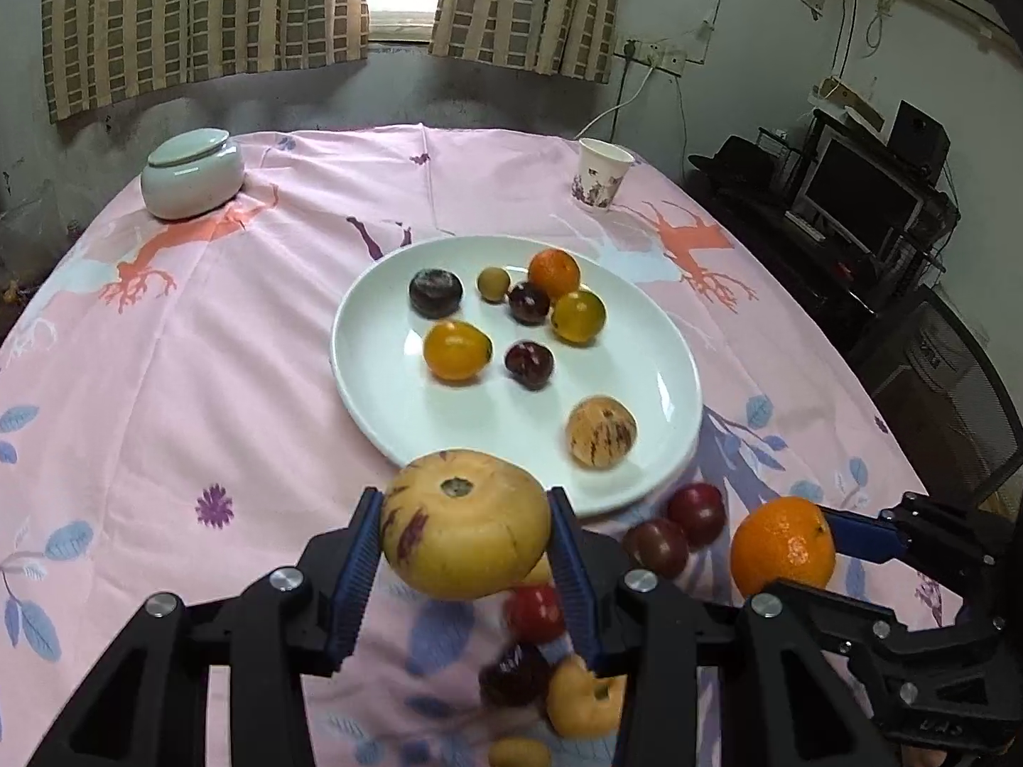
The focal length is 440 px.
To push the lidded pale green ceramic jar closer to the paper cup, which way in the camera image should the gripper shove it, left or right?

right

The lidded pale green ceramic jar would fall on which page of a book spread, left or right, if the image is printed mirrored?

right

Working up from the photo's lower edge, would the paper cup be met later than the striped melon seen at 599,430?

yes

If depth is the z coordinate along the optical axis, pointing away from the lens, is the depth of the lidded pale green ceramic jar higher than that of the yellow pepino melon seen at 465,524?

yes

